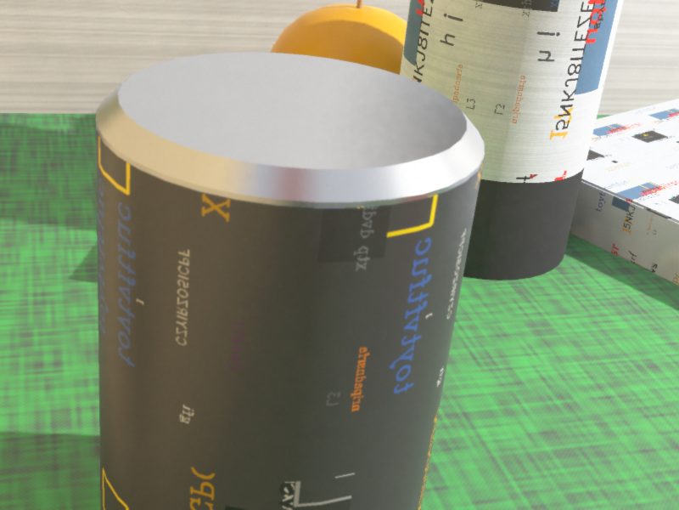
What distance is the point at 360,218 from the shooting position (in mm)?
159

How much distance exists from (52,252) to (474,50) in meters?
0.17

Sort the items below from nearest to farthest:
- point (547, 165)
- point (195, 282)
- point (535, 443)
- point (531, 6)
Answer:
point (195, 282) → point (535, 443) → point (531, 6) → point (547, 165)

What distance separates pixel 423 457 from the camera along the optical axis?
0.20 metres

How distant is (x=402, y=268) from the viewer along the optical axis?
0.552 feet

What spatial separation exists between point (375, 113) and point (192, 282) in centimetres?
4.9

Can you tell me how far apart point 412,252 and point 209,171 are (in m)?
0.04

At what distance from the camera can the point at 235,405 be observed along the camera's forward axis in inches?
6.84

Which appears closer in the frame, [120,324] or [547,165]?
[120,324]

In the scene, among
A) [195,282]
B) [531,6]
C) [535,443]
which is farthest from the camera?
[531,6]

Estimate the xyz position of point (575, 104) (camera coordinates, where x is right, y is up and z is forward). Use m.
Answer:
(0.083, 0.053, 0.344)

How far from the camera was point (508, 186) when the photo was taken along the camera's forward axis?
35.1cm

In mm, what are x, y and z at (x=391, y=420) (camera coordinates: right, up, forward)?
(10, -31, 185)

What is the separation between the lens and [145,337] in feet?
0.58

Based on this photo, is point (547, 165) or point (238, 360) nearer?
point (238, 360)

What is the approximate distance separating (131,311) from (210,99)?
1.65 inches

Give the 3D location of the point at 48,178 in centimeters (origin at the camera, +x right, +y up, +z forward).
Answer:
(-12.2, 3.2, 40.9)

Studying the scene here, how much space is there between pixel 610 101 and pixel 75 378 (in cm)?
38.7

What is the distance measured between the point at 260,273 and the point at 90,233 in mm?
223

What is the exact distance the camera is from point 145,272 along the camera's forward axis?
0.17m

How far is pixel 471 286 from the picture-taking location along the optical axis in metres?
0.36

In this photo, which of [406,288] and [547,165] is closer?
[406,288]

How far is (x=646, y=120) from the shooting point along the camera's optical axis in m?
0.48
